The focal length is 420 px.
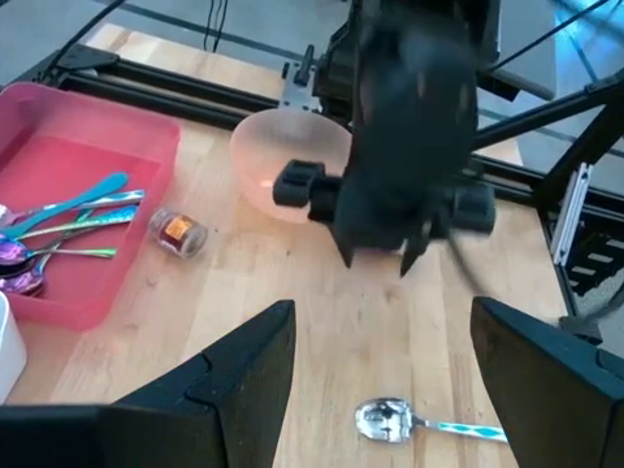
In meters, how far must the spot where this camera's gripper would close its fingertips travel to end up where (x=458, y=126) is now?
0.14

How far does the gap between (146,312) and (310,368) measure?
0.17 m

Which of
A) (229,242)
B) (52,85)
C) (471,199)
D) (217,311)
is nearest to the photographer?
(471,199)

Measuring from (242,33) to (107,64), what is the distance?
6.616ft

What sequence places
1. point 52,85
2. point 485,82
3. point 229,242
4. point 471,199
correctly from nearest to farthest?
point 471,199 → point 229,242 → point 52,85 → point 485,82

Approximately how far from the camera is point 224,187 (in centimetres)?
54.9

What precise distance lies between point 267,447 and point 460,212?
0.27 m

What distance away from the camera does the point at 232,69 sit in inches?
27.81

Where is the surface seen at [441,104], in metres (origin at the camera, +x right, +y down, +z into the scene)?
(0.065, -0.065, 0.208)

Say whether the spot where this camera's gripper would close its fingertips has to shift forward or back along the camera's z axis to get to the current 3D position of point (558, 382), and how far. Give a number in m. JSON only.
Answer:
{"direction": "back", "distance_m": 0.041}

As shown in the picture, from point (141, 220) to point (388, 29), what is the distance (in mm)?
317

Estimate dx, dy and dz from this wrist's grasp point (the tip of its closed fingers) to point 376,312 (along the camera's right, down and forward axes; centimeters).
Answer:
(5.7, 7.1, 37.5)

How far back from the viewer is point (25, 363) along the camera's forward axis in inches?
14.81

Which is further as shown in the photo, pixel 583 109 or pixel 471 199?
pixel 583 109

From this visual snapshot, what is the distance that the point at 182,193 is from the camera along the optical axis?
1.737ft

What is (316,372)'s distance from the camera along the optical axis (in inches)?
16.77

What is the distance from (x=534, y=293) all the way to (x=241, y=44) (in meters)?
2.23

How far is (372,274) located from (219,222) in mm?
196

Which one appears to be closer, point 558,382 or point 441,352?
point 558,382

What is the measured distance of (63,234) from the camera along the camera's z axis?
0.46 m

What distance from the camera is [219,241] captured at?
499mm

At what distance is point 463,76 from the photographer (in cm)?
20.0

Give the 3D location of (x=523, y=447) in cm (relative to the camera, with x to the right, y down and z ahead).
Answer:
(4.2, 4.2, 7.9)

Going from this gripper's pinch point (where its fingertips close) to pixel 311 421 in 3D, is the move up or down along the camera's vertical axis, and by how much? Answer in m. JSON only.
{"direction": "down", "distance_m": 0.157}

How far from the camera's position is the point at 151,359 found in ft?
1.32

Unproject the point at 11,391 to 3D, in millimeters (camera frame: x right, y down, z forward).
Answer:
(-249, 131, 364)
